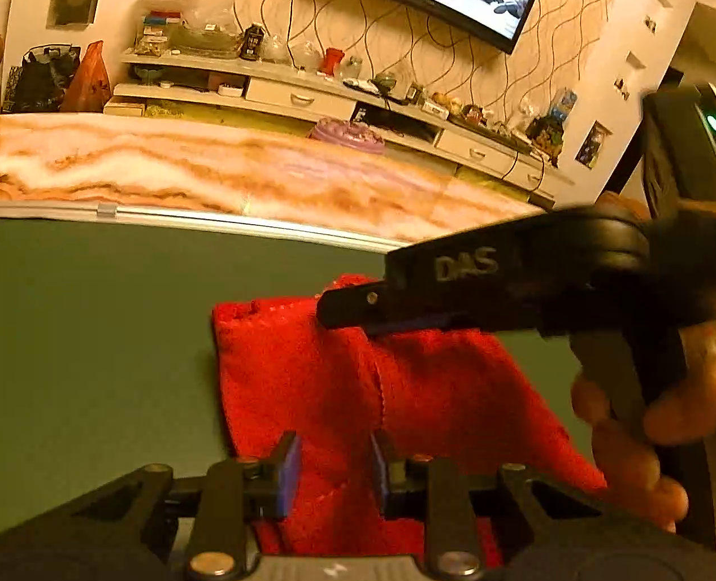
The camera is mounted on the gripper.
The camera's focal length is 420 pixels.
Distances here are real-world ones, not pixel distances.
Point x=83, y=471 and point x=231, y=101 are 1.748m apart.
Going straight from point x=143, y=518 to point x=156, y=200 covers 0.311m.
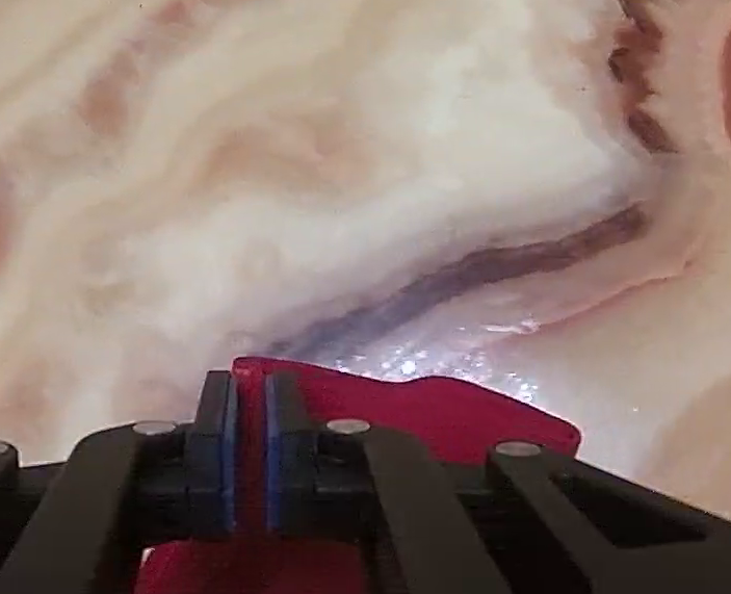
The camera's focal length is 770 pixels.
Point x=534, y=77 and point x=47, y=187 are 0.149m apart.
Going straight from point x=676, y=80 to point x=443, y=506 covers 0.176m.
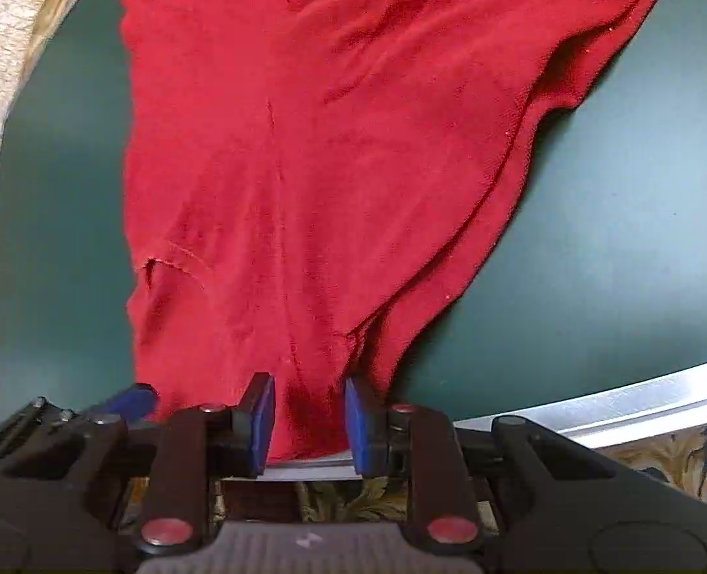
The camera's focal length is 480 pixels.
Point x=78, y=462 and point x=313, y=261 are 0.125m apart.
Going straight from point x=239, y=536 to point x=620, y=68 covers 0.175m.
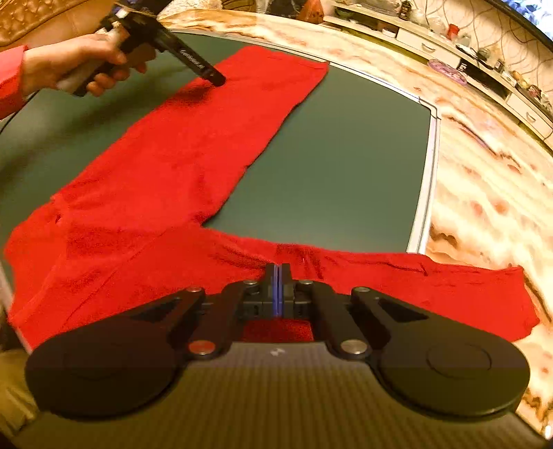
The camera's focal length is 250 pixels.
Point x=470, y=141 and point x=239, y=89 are 0.407m apart.
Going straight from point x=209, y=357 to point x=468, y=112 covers 0.633m.
